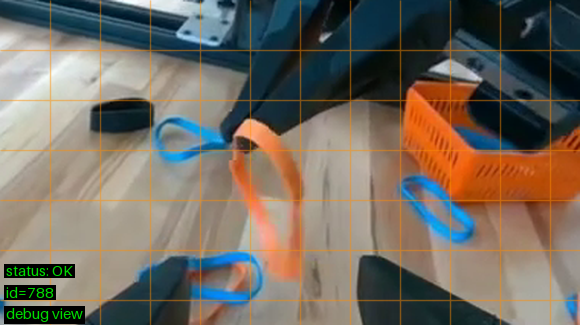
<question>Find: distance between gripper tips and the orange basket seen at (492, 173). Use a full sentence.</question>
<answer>The orange basket seen at (492, 173) sits 12.8 inches from the gripper's fingertips.</answer>
